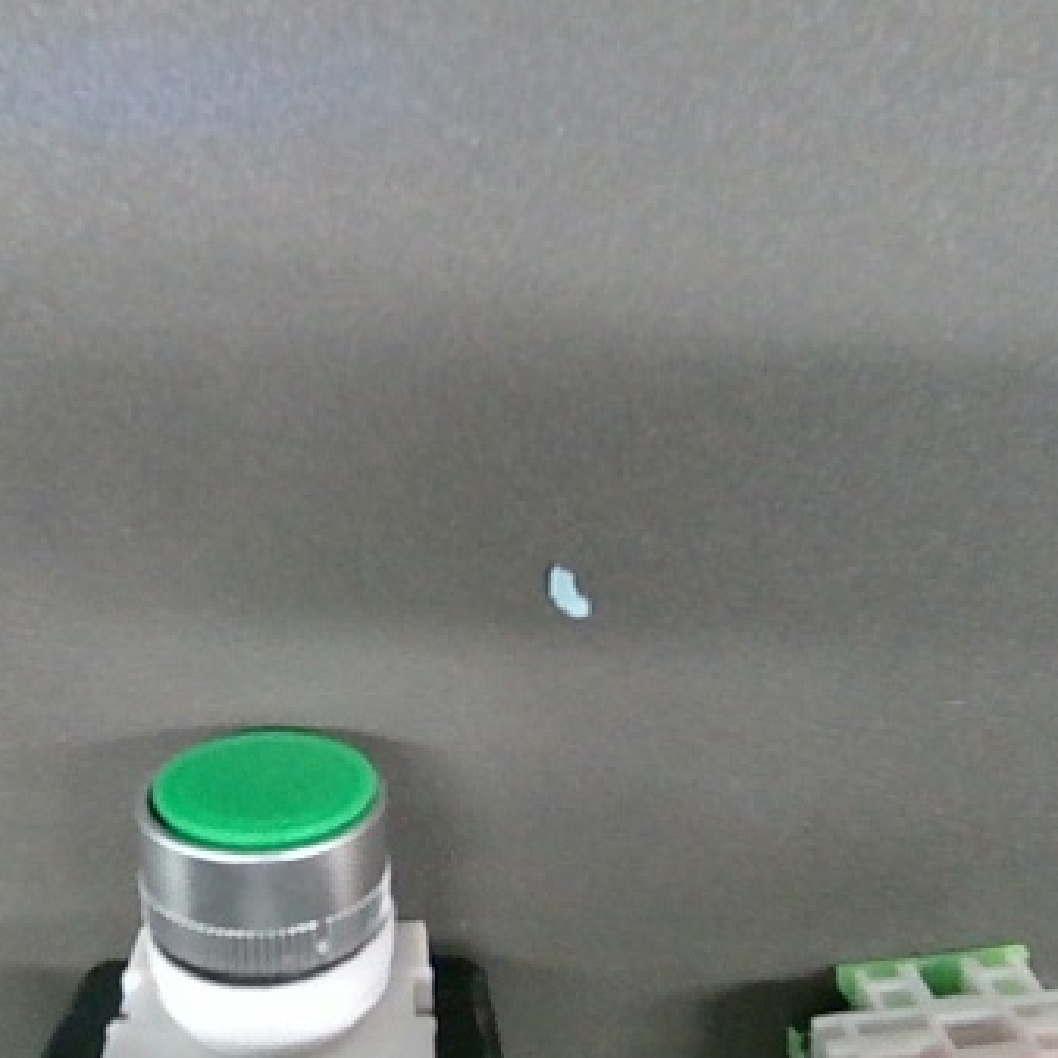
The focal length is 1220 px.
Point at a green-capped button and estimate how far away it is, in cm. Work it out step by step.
Pixel: (251, 790)
Edge pixels: (151, 790), (377, 790)
Size in pixels = 377 - 151 = 226 px
Physical size ≈ 2.4 cm
Depth = focal length × physical size / size in pixels = 1220 × 2.4 / 226 = 13.0 cm
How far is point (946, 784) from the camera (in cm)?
14.7
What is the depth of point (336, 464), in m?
0.133
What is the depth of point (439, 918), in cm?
15.4
